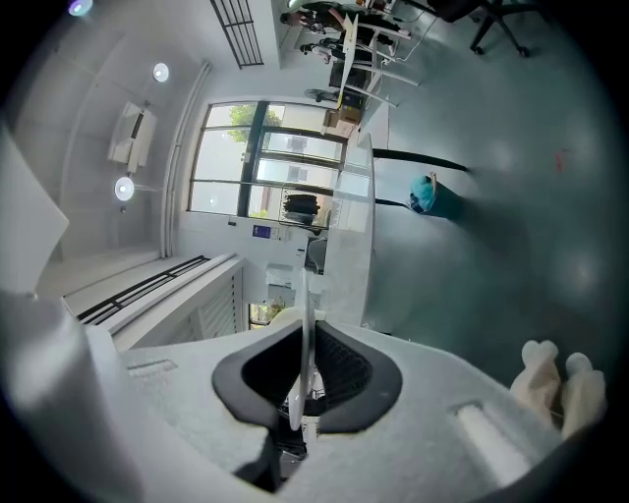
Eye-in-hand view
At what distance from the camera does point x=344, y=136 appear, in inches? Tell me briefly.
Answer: Looking through the camera, point x=344, y=136 is about 129 inches away.
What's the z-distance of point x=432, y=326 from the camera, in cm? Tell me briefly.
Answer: The depth of point x=432, y=326 is 78 centimeters.
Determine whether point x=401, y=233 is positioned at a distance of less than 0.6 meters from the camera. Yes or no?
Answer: No.
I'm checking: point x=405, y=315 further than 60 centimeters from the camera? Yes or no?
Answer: Yes.
